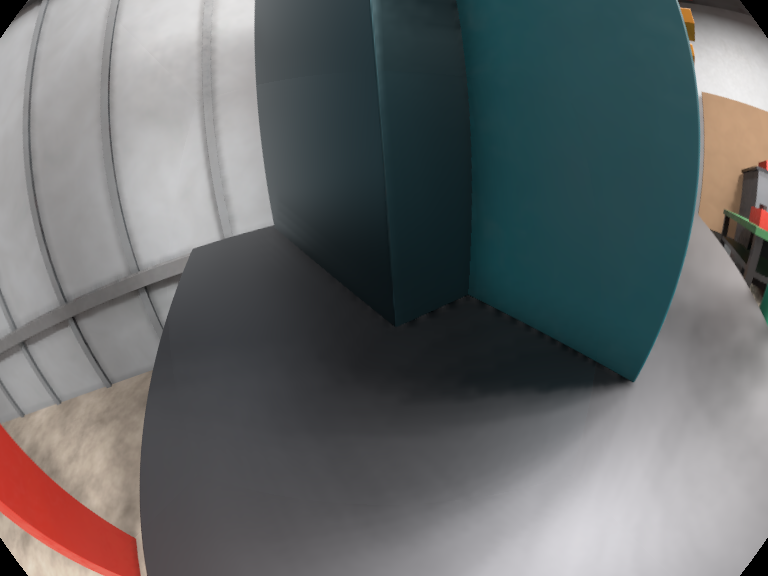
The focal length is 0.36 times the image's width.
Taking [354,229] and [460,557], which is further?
[354,229]

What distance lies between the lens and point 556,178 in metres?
0.172

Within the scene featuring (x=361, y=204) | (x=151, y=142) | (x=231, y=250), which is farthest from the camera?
(x=151, y=142)

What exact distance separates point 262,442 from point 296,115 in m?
0.391

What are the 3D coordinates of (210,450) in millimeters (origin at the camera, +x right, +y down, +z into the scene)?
(-117, 110, 138)

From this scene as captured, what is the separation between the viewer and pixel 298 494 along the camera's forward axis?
0.118 meters

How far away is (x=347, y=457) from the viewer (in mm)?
141

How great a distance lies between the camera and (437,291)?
27.2 centimetres

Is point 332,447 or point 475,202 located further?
point 475,202

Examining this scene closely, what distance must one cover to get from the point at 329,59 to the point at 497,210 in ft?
0.736

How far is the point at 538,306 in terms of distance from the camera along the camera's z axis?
223 millimetres

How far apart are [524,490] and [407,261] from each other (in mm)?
194

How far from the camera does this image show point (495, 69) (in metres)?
0.171

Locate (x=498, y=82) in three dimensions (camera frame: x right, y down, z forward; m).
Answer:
(0.098, -0.176, 0.176)

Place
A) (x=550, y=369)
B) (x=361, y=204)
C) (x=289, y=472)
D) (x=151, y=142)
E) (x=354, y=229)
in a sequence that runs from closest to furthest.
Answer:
(x=289, y=472), (x=550, y=369), (x=361, y=204), (x=354, y=229), (x=151, y=142)

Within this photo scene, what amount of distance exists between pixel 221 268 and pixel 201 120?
4.020 feet

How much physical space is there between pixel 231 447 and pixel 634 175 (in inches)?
12.69

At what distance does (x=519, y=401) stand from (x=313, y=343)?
0.181m

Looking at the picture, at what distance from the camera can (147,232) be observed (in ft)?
3.578

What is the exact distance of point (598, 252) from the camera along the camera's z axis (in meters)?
0.160

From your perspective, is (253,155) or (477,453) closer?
(477,453)

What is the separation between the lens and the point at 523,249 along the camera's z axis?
0.221m

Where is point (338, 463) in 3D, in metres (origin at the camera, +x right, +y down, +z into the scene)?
(-0.027, 0.102, 0.137)
